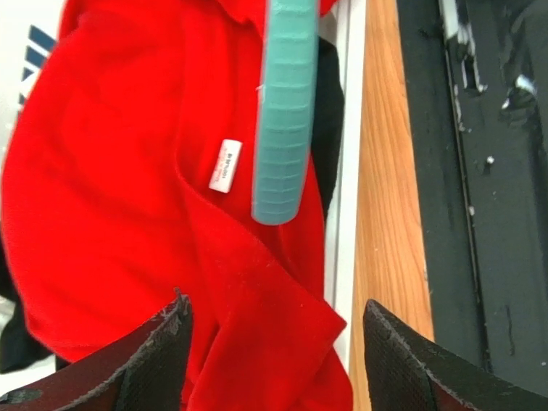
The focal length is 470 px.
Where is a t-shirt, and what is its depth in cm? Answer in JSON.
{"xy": [114, 206], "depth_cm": 24.4}
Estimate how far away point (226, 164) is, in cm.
23.2
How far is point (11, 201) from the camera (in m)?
0.243
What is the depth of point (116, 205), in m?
0.244
